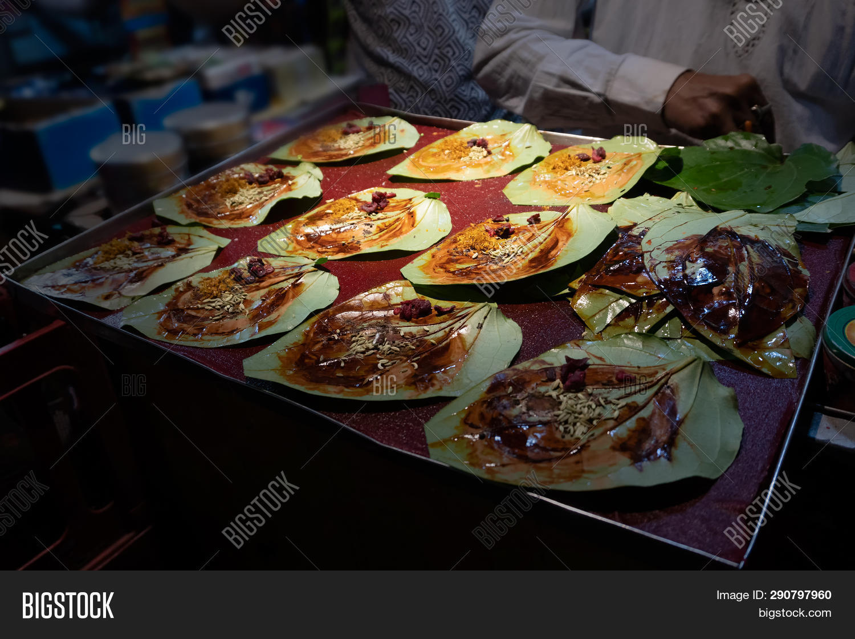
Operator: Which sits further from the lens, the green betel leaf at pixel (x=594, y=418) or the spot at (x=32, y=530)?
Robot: the spot at (x=32, y=530)
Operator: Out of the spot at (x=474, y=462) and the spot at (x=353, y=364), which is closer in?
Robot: the spot at (x=474, y=462)
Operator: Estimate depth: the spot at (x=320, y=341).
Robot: approx. 44.4 centimetres
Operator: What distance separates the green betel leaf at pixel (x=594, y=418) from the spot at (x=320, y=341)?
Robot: approx. 17.1 centimetres
